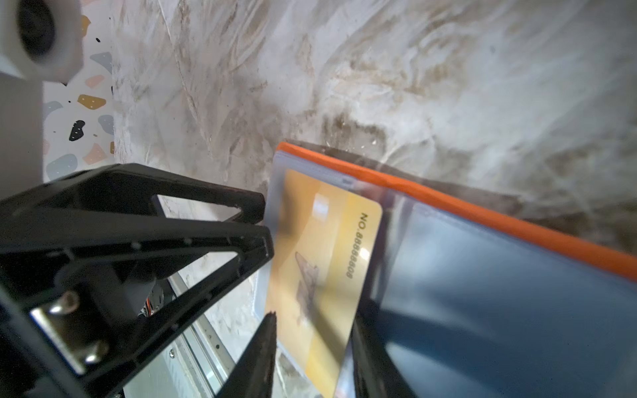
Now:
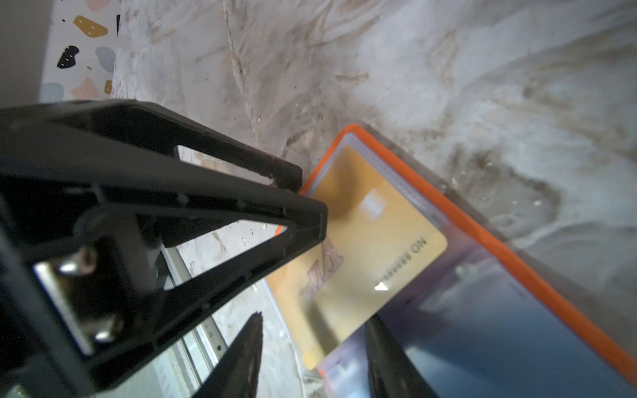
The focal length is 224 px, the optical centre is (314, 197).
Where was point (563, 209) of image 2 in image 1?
[388, 142]
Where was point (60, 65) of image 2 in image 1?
[71, 138]
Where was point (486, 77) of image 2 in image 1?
[329, 61]
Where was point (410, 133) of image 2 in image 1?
[297, 116]
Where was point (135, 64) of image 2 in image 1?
[127, 122]
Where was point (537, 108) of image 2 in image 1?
[360, 74]
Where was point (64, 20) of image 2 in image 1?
[69, 101]
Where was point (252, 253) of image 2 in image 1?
moved
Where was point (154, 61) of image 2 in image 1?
[139, 115]
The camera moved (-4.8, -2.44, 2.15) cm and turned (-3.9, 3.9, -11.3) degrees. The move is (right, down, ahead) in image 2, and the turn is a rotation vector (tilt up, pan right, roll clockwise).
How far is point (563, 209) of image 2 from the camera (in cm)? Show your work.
In image 1: (388, 142)
Lens distortion: small
With the camera's turn undone = (388, 142) rotated by (3.9, -3.9, 11.3) degrees = (383, 141)
Parallax in x = 383 - 563 = -180 px
Pixels from centre = 383 - 314 = 69 px
Depth = (focal length * move right - pixels from centre * move ahead) / parallax = (224 * (-4.8) - 69 * 2.15) / (-180) = (-1075.2 - 148.35) / (-180) = -1223.55 / (-180) = 6.8 cm
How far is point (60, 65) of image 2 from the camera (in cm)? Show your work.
In image 1: (71, 138)
Lens distortion: small, but non-square pixels can throw off triangulation
Estimated depth ~ 38.6 cm
